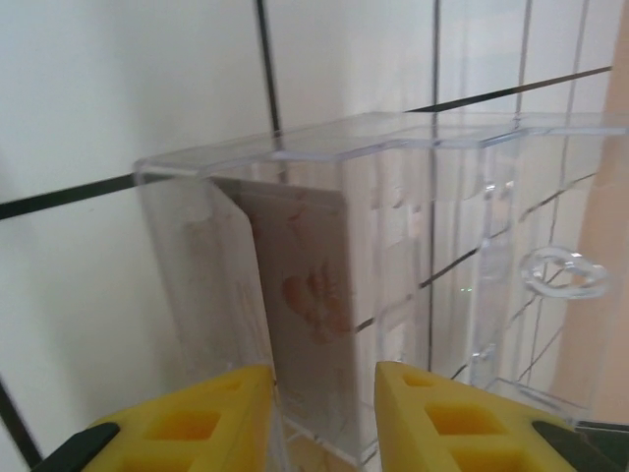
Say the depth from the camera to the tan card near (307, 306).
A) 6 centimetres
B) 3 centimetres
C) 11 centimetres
C
